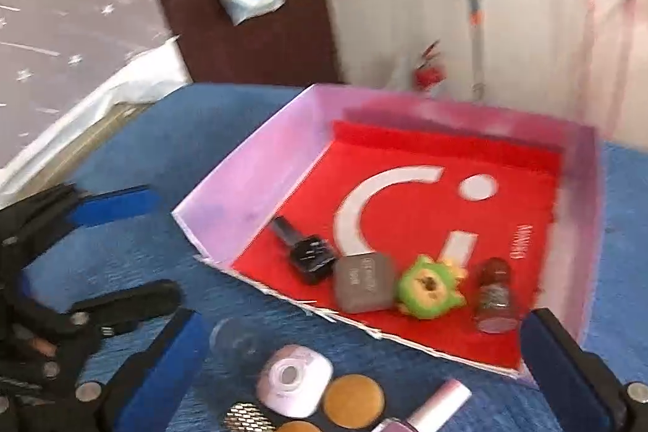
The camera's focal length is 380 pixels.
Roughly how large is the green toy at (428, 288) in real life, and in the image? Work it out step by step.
True span: about 4.9 cm
Edge pixels: (399, 280), (464, 298)
Span in the image = sqrt((464 - 399)^2 + (298 - 280)^2) = 67 px
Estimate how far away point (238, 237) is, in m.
0.362
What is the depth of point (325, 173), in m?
0.411
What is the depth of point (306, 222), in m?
0.365
